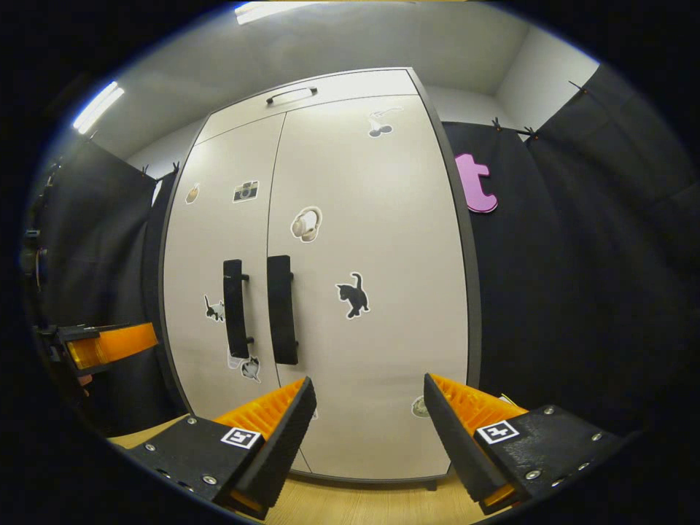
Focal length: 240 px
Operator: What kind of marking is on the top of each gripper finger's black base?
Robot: Each has a square black-and-white marker, like a simple coded tag.
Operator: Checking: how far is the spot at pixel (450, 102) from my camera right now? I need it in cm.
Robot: 124.4 cm
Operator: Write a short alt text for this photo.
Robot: A robot gripper with orange fingers faces a pale, sticker-covered cabinet with dark handles.
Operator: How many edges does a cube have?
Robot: A cube has twelve edges.
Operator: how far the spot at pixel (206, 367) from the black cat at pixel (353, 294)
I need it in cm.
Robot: 30.4 cm
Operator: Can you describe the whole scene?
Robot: A wide-angle view shows a tall, light-coloured cabinet with two doors, long black handles and scattered stickers. Black curtains hang on both sides, with a pink letter-shaped object on the right. Black and orange gripper fingers reach in from the bottom of the view.
